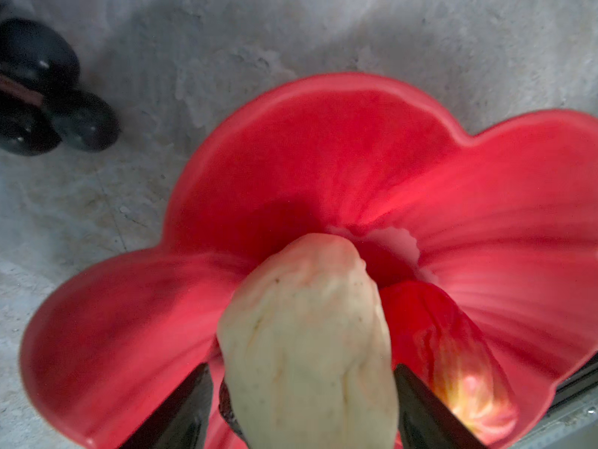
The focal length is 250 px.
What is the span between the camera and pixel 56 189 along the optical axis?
0.343 ft

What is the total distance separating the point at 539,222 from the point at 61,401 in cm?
19.6

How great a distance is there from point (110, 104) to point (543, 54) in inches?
7.23

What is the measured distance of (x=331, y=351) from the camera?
0.074 m

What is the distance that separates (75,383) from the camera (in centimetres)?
8.9

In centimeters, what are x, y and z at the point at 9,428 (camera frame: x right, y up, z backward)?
(-17.8, -11.7, -15.4)

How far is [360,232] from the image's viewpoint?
132 millimetres

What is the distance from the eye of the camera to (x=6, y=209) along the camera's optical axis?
0.104 m

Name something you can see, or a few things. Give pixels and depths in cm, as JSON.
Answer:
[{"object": "beige pear", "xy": [308, 330], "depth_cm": 7.6}, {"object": "red scalloped fruit bowl", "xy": [335, 155], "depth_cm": 8.3}]

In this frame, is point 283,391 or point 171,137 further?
point 171,137

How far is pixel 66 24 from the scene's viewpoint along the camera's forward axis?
8.4 cm

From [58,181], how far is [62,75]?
42mm

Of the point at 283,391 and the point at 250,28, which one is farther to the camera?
the point at 250,28

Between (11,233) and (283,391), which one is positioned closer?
(283,391)

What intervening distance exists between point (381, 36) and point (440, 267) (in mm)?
117

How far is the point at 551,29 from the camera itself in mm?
109

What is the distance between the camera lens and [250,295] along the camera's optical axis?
0.278ft

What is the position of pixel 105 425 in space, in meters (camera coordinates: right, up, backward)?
(-0.077, -0.075, -0.099)
